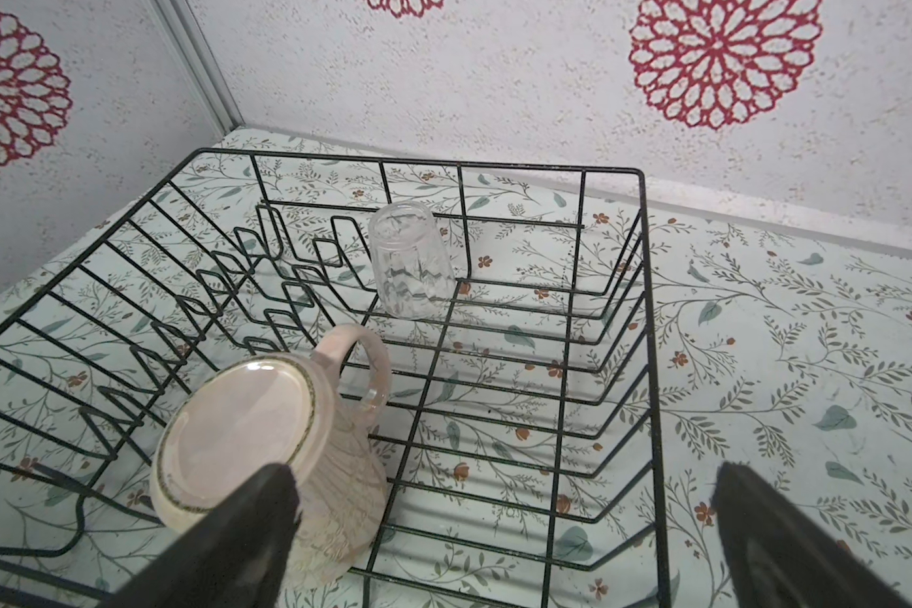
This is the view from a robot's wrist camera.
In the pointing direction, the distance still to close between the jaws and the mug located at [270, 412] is 9.7 cm.
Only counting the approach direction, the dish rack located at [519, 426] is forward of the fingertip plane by 17.7 cm.
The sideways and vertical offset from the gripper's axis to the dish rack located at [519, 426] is 1.1 cm to the right and 18.2 cm down.
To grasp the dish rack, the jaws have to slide right.
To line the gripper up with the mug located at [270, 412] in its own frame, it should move 11.5 cm to the left and 8.1 cm down.
